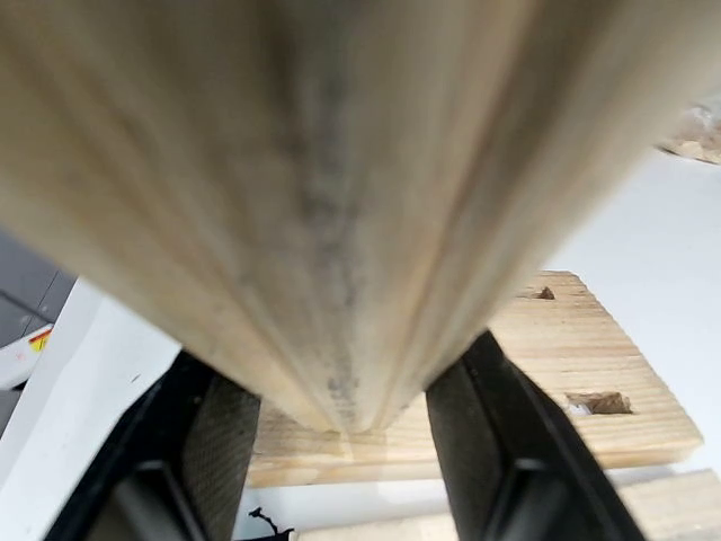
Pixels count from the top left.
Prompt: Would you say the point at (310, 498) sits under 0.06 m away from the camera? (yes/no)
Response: No

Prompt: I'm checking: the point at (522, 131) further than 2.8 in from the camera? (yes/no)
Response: No

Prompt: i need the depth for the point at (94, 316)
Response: Approximately 215 mm

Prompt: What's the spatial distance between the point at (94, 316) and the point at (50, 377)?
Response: Approximately 44 mm

